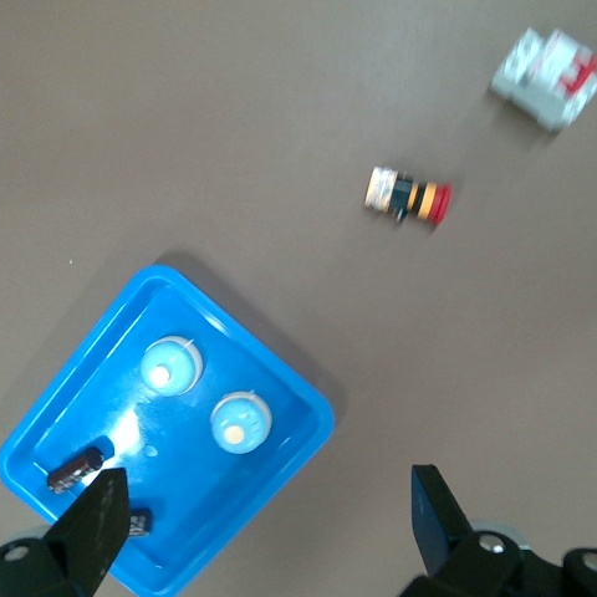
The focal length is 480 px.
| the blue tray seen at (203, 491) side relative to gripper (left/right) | left |
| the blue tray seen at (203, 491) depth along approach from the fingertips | 0.372 m |
